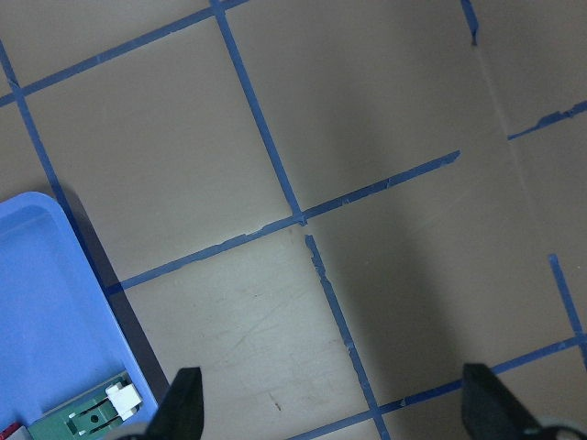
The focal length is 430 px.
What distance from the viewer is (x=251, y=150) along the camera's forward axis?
0.463m

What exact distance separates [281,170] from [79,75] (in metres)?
0.243

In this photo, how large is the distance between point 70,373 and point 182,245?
0.203 m

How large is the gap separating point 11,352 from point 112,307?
5.79 inches

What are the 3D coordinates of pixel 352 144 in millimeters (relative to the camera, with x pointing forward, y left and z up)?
(458, -61, 83)

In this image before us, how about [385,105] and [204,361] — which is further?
[204,361]

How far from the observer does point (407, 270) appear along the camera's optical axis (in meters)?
0.468

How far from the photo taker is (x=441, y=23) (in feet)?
1.457

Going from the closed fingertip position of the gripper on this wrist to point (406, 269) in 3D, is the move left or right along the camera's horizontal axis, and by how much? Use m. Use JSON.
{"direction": "right", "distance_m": 0.109}

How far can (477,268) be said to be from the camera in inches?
18.32

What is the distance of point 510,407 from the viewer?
0.376ft

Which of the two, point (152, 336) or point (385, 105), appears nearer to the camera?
point (385, 105)

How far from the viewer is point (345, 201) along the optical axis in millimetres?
464

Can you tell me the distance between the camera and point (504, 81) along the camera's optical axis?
1.467ft

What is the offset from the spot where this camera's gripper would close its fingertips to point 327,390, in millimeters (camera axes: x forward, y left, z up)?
(323, -24, -134)

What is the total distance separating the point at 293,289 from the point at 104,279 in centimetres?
21.5

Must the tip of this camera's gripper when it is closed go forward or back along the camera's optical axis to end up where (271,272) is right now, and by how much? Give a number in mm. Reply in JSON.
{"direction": "forward", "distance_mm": 314}

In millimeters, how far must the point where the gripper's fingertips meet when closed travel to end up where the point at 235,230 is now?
325

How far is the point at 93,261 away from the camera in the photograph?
481 millimetres

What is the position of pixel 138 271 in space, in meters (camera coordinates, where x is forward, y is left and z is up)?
(0.480, 0.178, -0.057)

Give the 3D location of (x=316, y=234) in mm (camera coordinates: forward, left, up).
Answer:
(468, -23, -14)

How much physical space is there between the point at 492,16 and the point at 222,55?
286mm

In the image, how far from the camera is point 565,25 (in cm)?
44.0

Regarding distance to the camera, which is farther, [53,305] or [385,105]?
[53,305]

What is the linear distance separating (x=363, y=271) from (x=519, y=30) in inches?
11.86
